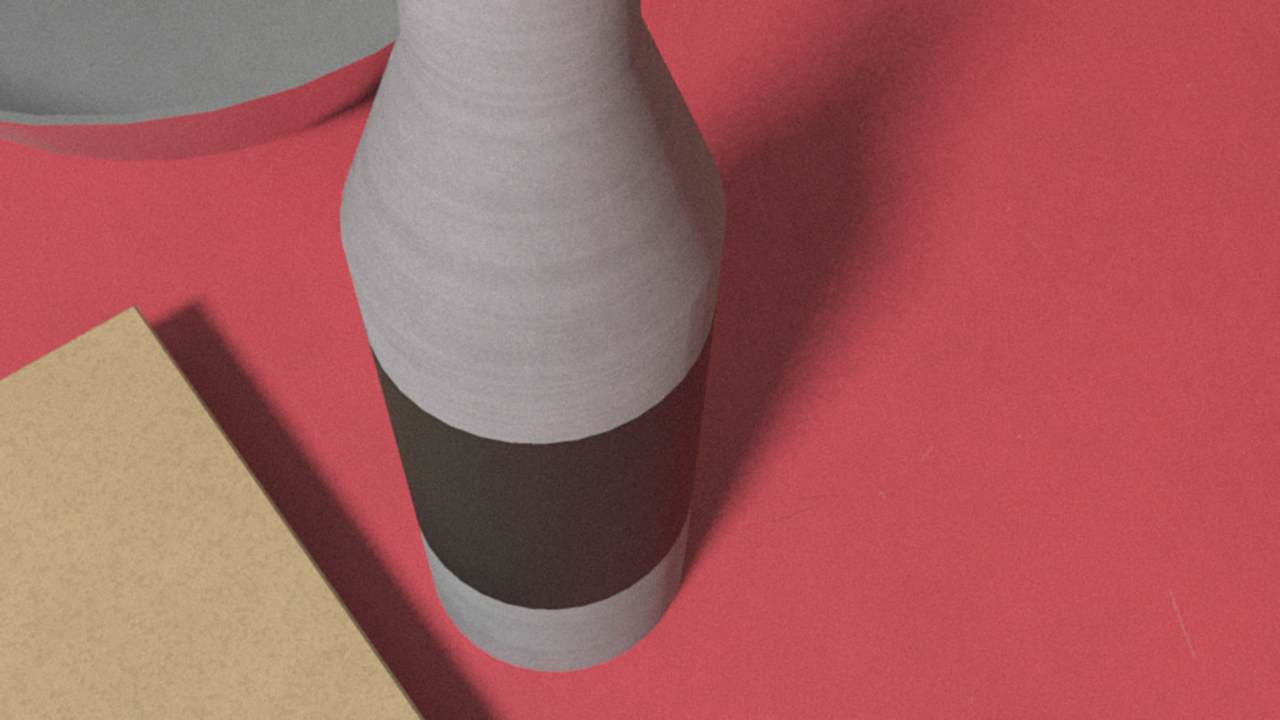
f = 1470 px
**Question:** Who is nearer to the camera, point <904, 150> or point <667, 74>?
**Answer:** Point <667, 74>

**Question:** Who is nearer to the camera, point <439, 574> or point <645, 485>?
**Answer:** Point <645, 485>

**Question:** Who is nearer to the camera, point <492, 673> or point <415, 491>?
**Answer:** Point <415, 491>

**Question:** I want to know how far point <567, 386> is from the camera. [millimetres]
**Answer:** 220 mm

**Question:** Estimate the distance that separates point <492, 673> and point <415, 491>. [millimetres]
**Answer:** 70 mm

